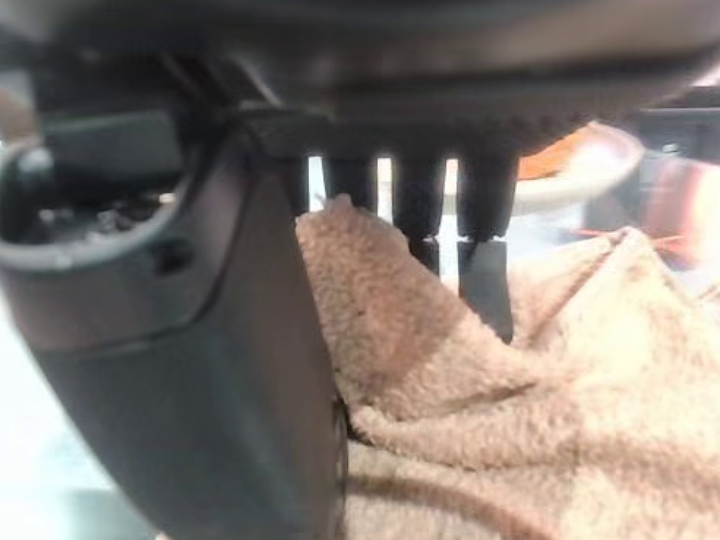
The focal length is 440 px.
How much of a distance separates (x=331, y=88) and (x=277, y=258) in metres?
0.024

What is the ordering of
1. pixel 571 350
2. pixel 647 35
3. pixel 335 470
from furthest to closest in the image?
pixel 571 350
pixel 335 470
pixel 647 35

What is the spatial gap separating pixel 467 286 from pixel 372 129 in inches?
2.49

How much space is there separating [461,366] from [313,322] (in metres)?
0.043

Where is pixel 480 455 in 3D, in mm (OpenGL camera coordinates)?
(28, -43, -101)

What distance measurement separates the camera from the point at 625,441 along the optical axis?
0.102 m

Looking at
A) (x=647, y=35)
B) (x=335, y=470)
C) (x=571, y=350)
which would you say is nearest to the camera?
(x=647, y=35)

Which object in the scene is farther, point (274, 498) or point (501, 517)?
point (501, 517)

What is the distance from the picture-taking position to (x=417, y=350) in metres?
0.102

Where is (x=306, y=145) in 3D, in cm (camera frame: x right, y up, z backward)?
(-1.0, 2.3, -8.0)

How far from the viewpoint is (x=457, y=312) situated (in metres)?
0.105

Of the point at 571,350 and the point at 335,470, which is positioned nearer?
the point at 335,470

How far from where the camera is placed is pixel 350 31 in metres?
0.048

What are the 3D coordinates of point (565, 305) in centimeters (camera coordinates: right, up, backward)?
(6.8, -1.1, -14.3)

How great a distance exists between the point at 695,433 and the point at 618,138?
9.38 inches

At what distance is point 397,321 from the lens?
3.97 inches

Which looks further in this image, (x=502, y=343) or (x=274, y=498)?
(x=502, y=343)

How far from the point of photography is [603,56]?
51 mm

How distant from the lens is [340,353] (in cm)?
10.1

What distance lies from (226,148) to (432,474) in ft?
0.276

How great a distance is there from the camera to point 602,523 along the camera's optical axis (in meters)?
0.094

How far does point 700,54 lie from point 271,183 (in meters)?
0.056

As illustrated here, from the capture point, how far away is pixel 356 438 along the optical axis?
0.345 feet
